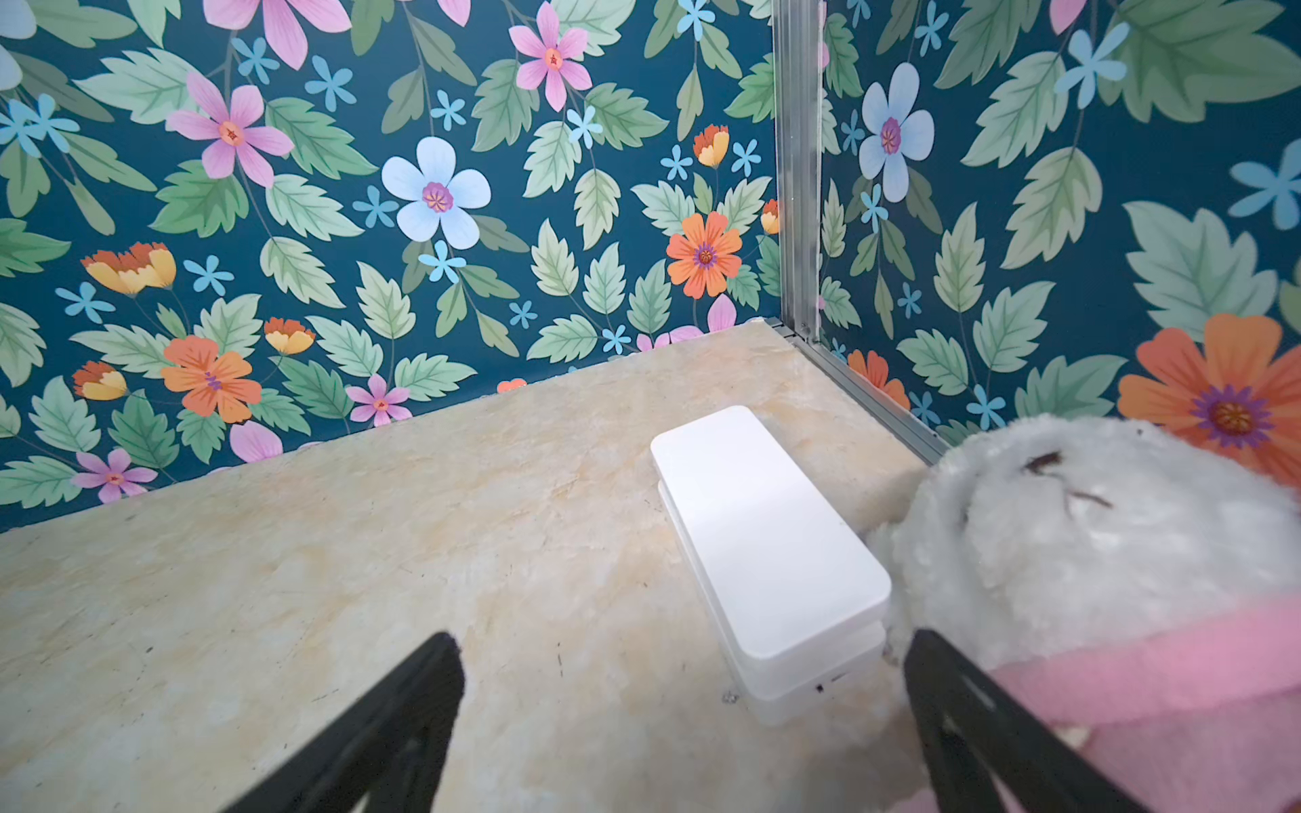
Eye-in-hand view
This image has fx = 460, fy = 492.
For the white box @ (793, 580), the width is 2.8 inches.
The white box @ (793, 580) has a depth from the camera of 7.6 inches.
